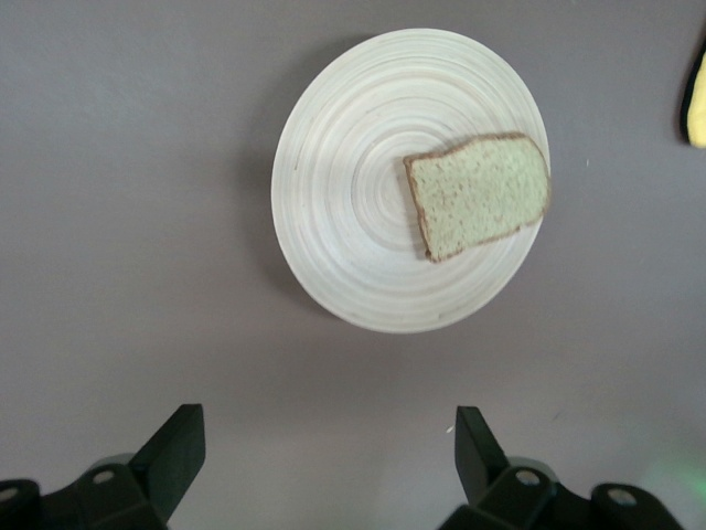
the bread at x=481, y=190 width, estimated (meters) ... 0.14
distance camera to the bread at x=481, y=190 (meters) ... 0.46
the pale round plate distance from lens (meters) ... 0.42
